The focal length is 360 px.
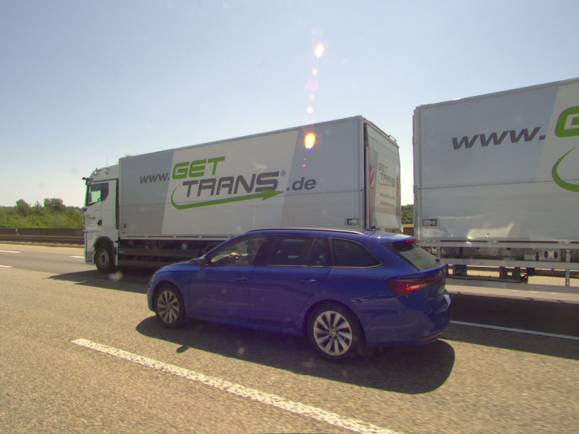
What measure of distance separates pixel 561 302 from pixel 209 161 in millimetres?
8510

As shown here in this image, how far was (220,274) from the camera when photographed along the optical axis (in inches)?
188

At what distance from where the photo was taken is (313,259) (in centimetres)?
416

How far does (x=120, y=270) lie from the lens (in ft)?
41.6

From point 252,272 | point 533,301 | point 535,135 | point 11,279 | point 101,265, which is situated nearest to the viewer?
point 252,272

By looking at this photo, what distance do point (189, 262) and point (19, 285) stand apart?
6.92 m

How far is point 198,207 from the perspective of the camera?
9622 mm

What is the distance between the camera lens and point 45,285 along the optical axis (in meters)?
9.32

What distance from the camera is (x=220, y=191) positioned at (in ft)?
30.1

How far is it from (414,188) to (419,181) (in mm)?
156

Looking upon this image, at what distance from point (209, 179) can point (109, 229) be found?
4781 mm

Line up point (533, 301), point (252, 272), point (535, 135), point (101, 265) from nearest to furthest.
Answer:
point (252, 272) → point (535, 135) → point (533, 301) → point (101, 265)

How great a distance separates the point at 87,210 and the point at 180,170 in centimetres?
476

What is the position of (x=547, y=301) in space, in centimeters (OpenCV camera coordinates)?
(529, 168, 720)

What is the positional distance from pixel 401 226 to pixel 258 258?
5076mm

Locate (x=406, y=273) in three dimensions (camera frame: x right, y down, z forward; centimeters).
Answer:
(122, 57, 368)

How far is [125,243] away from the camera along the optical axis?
11.7 meters

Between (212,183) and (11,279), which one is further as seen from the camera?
(11,279)

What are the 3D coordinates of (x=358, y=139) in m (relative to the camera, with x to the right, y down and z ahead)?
(1.33, -1.45, 6.92)

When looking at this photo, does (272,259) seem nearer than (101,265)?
Yes

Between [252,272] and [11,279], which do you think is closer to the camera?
[252,272]

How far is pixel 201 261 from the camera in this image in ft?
17.8

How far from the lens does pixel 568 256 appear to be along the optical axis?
228 inches
